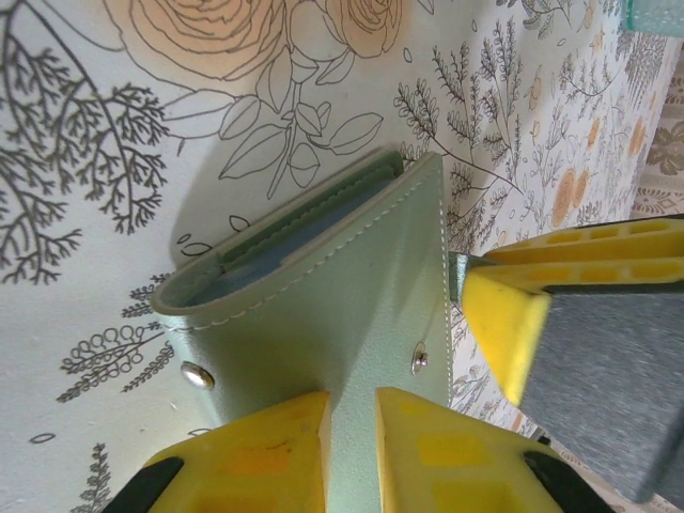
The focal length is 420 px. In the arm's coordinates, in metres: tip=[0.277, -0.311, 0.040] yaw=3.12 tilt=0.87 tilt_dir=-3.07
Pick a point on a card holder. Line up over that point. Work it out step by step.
Card holder: pixel (324, 298)
Where the gripper would land: (334, 398)
Offset right in the image: about -0.002 m
Offset up in the image: about 0.027 m
Image right, in the arm's axes = (cos(yaw), sin(yaw)) = (cos(3.12), sin(3.12)) = (-1.000, 0.022)
Image up, in the arm's axes = (-sin(yaw), cos(yaw)) = (-0.022, -1.000)
Move = offset right * image right + offset up * image up = -0.002 * (-1.000, 0.022) + 0.027 * (-0.022, -1.000) = (0.001, -0.027) m
Target = tip + move = (0.277, -0.311) + (0.001, -0.027) = (0.278, -0.338) m
Length of the move = sqrt(0.001^2 + (-0.027)^2) = 0.027 m
Lined up before the move (within 0.02 m)? 0.027 >= 0.02, so no
